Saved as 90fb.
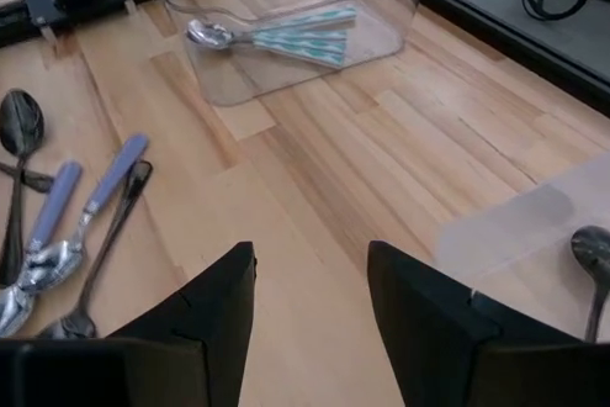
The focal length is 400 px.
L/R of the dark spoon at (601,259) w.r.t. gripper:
right
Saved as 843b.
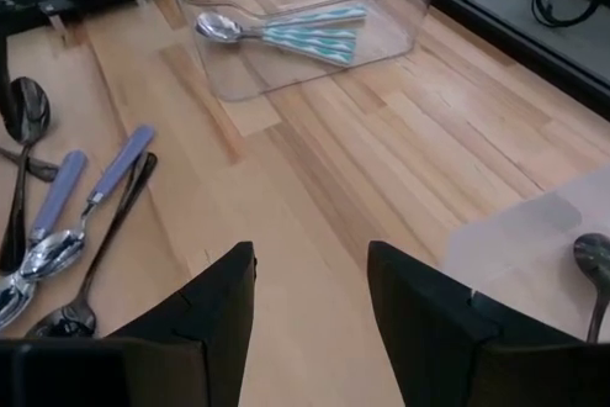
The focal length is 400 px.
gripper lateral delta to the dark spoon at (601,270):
20.1 cm to the right
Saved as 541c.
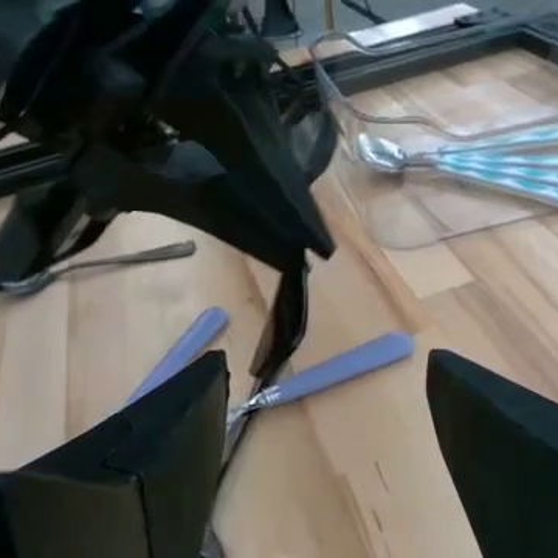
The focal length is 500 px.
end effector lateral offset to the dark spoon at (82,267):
17.8 cm to the left
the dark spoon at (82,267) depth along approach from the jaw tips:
29.1 cm
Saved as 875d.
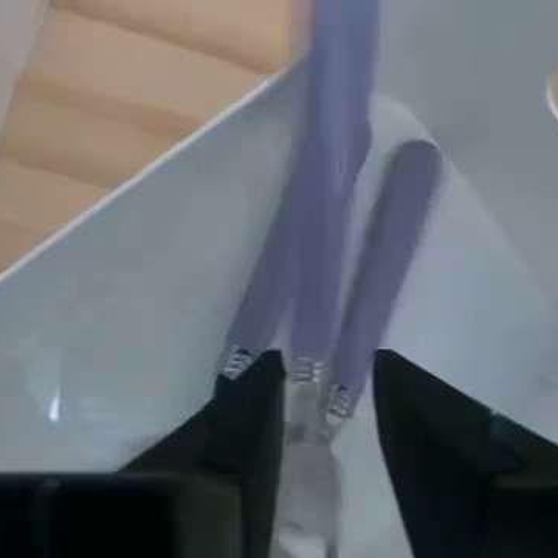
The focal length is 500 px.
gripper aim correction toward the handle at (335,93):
0.6 cm to the right, 5.6 cm up
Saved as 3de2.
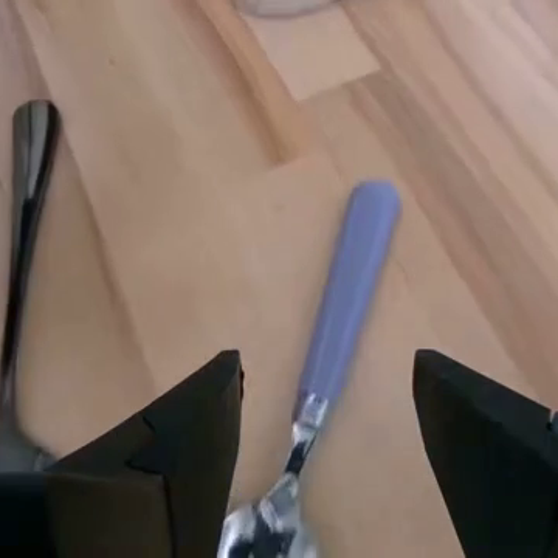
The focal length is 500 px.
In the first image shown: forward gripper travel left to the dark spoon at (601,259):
13.2 cm
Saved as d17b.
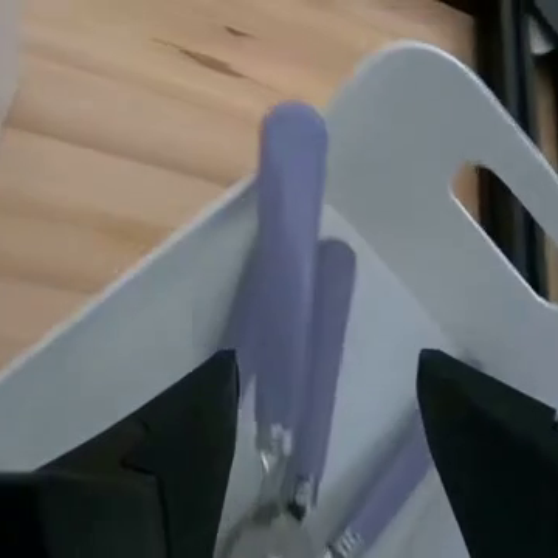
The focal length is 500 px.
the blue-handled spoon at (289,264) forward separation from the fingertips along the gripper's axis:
3.5 cm
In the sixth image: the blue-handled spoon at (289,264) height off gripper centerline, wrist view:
1.2 cm up
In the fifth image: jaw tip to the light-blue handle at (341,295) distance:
7.1 cm
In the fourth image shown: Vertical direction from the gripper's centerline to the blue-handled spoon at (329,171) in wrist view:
up
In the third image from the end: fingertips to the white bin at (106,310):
8.9 cm
